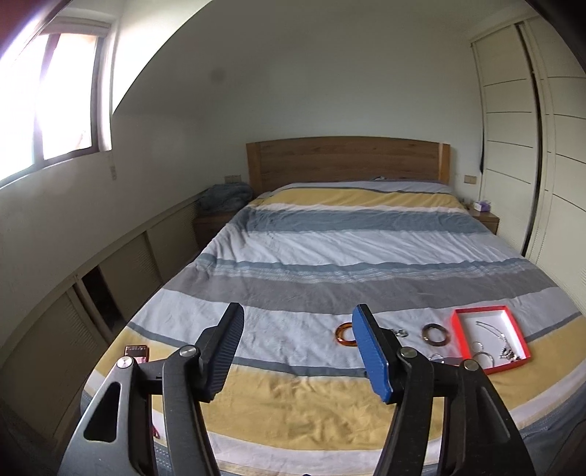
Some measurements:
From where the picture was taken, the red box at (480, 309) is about 47.6 cm away.
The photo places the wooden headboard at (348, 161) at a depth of 180.6 cm.
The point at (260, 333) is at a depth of 54.3 cm.
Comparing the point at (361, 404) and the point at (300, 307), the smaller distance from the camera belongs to the point at (361, 404).
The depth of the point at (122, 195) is 102.0 cm.
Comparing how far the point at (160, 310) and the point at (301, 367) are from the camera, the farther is the point at (160, 310).
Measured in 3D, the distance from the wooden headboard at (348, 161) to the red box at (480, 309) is 162.6 cm.
